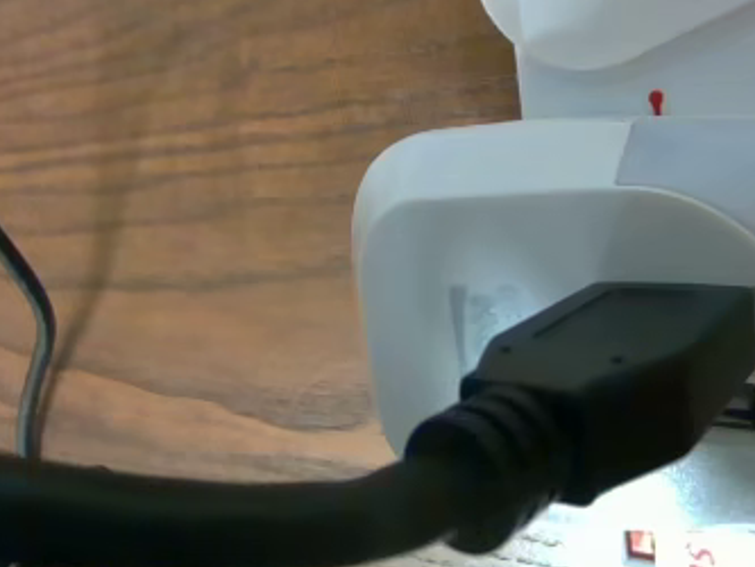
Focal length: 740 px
What about the white adapter at pixel (513, 212), within 7 cm of the jaw tips? Answer: Yes
